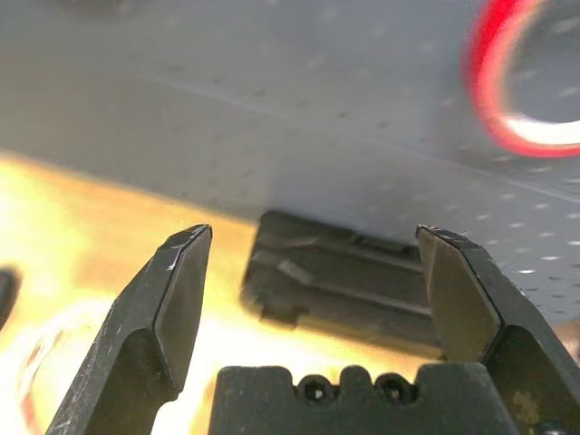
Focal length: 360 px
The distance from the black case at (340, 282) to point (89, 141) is 211 mm.
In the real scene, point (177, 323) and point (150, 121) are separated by 187 mm, point to point.
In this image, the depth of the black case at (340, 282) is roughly 258 mm.
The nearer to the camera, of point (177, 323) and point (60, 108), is point (177, 323).
